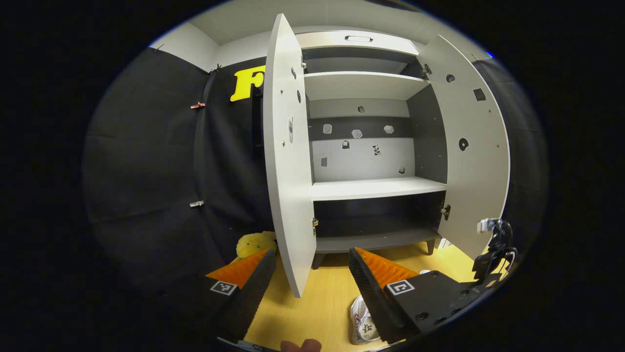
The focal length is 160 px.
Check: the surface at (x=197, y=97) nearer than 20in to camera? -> No.
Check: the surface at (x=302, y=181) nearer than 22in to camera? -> Yes.
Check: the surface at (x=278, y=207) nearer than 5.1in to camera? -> No.
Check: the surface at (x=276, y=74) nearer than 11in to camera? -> Yes.
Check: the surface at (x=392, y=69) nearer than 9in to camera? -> No.
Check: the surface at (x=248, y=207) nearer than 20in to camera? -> No.
